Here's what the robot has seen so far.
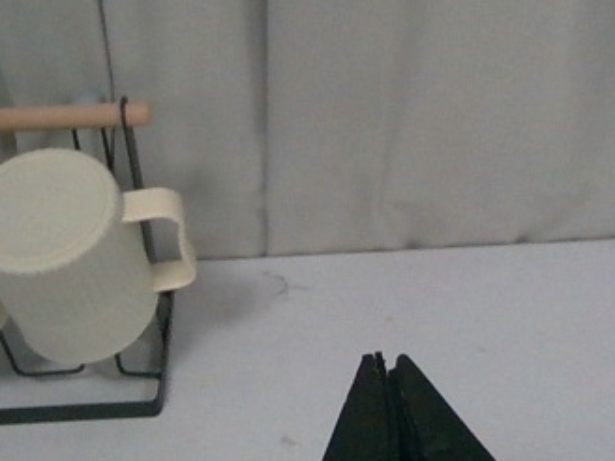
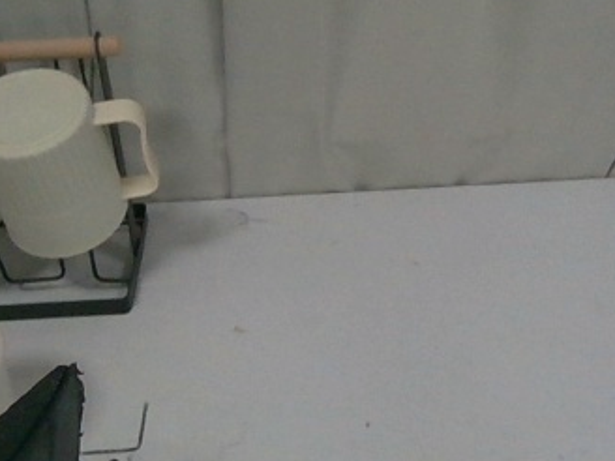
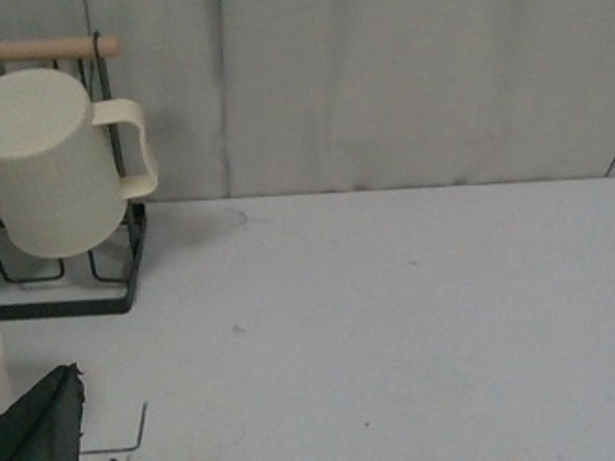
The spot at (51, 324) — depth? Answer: 51.3 centimeters
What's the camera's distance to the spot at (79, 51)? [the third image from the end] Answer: 43.5 centimeters
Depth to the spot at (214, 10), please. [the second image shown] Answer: 53.2 centimeters
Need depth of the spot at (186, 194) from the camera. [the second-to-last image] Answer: 64.3 centimeters
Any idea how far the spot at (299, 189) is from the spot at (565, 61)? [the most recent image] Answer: 24.2 centimeters
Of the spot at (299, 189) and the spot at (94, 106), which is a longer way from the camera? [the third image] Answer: The spot at (299, 189)
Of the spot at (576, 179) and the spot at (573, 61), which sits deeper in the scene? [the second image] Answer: The spot at (576, 179)
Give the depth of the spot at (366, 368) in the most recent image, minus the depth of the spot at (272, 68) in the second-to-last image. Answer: -8.8 centimeters
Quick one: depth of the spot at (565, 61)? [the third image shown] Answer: 58.0 centimeters
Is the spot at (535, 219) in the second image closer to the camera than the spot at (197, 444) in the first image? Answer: Nope
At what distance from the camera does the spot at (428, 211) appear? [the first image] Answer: 55.7 centimeters
